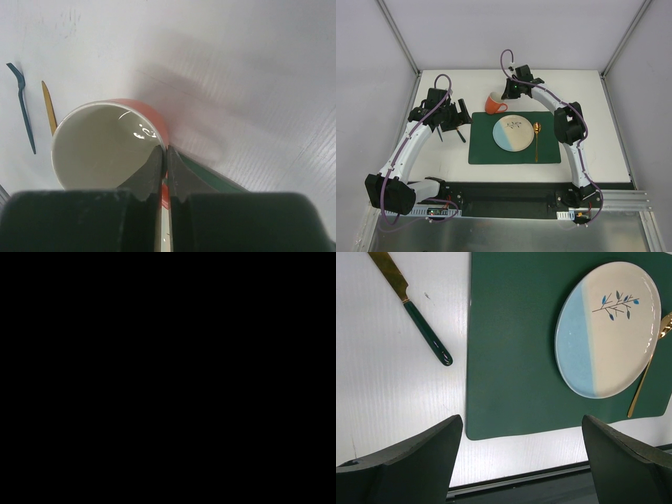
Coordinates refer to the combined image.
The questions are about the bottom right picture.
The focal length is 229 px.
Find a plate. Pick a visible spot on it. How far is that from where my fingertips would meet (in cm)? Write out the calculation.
Where the fingertips would meet: at (521, 419), depth: about 14.9 cm
Plate: at (607, 329), depth: about 35.1 cm
Forward = object depth - fingertip depth = 35.1 - 14.9 = 20.2 cm
Right of the fingertips: about 13.0 cm
Down from the fingertips: about -11.7 cm
Distance = sqrt(forward^2 + right^2 + down^2) = sqrt(20.2^2 + 13.0^2 + (-11.7)^2) = 26.7 cm
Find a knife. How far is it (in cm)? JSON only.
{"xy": [415, 308], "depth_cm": 24.3}
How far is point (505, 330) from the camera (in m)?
0.295
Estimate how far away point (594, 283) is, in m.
0.314
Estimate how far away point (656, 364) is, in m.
0.438
